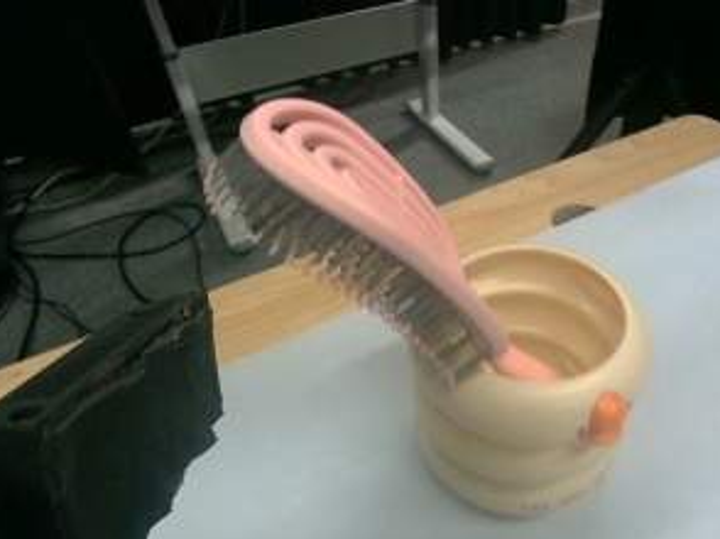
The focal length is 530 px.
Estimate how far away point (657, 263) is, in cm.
38.7
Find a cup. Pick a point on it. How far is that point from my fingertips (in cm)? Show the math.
Where the fingertips would meet: pixel (473, 330), depth ≈ 11.4 cm
Cup: pixel (520, 437), depth ≈ 20.2 cm
Ahead = object depth - fingertip depth = 20.2 - 11.4 = 8.8 cm
Right of the fingertips ≈ 2.5 cm
Down from the fingertips ≈ 4.7 cm
Straight-line distance = √(ahead² + right² + down²) = √(8.8² + 2.5² + 4.7²) = 10.3 cm
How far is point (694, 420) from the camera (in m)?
0.294
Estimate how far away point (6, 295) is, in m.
1.290
